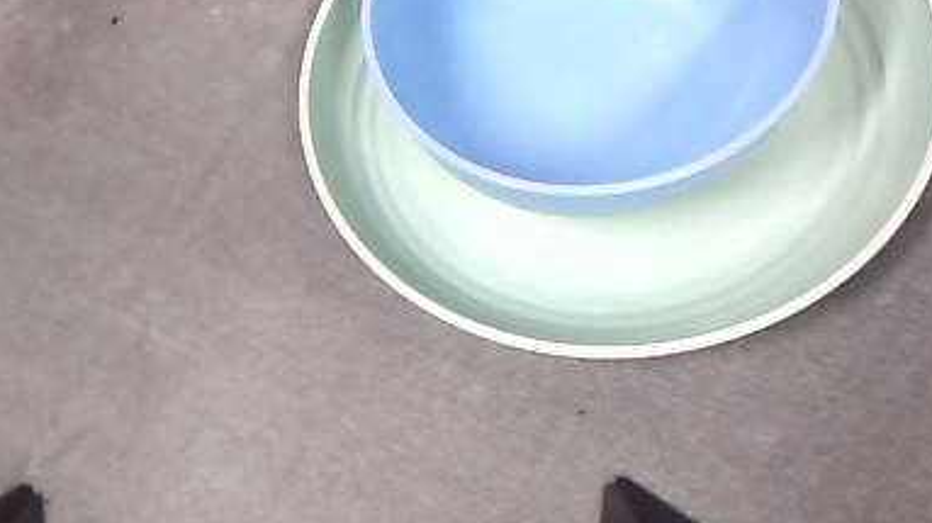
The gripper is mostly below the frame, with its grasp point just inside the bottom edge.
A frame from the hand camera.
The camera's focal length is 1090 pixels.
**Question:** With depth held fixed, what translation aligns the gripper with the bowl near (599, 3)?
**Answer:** Approximately 9.7 cm right and 1.5 cm up.

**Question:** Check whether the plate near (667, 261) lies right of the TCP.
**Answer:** yep

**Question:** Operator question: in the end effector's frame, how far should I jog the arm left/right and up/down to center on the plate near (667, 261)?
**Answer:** You'd move 10.7 cm right and 5.3 cm down.

